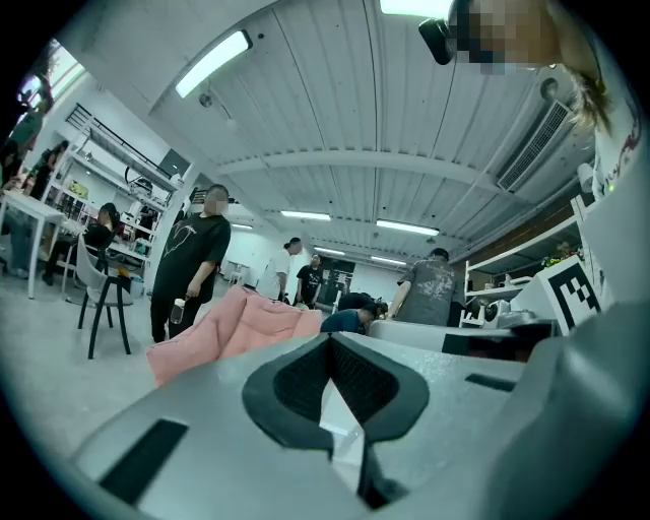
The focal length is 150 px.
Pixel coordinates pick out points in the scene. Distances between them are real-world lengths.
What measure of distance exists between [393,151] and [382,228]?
2.296 m

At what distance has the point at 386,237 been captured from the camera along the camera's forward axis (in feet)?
14.083

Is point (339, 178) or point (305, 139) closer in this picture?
point (305, 139)

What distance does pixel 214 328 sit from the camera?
68.1cm

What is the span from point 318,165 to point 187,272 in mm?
2136

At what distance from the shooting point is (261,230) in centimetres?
524.7

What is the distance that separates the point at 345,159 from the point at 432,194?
1.560 m

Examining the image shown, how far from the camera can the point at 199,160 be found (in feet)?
7.659

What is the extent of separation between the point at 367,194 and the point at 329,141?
125.4 cm

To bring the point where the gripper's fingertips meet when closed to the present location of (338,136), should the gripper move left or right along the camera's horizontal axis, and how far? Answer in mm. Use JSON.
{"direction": "right", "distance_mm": 172}

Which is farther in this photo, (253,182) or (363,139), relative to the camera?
(253,182)

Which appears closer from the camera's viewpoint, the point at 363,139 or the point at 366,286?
the point at 363,139

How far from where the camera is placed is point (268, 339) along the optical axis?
0.827m

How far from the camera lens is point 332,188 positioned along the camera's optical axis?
286.1 cm

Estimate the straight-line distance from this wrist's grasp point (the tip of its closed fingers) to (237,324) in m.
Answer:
0.961

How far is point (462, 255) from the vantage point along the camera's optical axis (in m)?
3.046

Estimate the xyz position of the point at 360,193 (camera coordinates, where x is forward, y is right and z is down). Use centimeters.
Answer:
(279.5, 67.5, -122.2)

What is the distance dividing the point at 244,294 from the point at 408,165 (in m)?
2.279

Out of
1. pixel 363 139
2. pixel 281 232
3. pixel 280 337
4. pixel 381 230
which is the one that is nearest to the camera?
pixel 280 337

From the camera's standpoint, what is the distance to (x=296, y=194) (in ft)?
11.129

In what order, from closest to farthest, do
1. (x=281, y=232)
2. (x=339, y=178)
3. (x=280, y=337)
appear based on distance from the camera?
(x=280, y=337) → (x=339, y=178) → (x=281, y=232)

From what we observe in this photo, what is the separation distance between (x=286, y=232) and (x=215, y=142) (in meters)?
3.333

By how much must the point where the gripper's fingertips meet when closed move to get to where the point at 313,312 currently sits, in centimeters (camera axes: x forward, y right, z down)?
(85.3, -8.4, 30.9)

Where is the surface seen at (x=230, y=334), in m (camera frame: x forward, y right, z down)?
(0.752, -0.551, 0.454)

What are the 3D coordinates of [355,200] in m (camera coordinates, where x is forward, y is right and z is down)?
(3.046, 0.642, -1.169)

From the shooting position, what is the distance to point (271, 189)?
3393 mm

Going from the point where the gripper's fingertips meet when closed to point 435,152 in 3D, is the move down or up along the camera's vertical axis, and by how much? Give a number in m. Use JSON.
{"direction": "up", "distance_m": 1.362}
